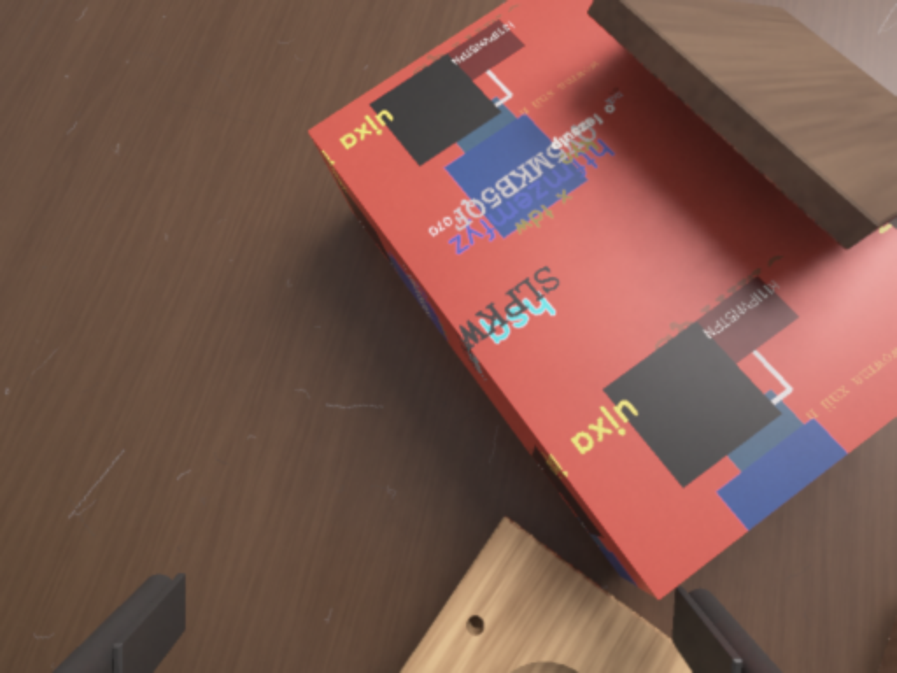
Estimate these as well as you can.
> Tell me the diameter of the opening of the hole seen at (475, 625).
4 mm
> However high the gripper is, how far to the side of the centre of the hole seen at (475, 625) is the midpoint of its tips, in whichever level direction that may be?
10 mm
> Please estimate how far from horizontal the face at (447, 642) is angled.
0 degrees
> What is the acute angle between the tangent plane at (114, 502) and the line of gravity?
90 degrees
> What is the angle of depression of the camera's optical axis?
71 degrees
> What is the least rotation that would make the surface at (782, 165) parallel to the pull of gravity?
35 degrees
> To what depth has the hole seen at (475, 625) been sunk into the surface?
9 mm
